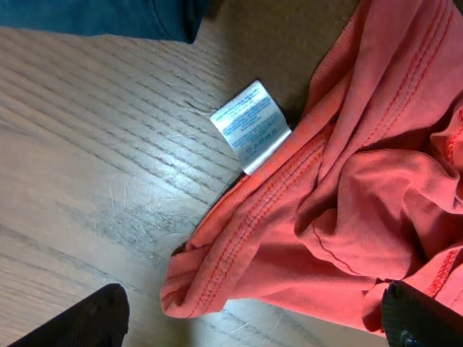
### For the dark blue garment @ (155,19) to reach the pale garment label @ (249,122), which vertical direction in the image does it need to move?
Down

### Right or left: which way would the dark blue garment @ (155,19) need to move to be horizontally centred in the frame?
Right

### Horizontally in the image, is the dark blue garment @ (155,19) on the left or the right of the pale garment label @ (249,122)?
Left

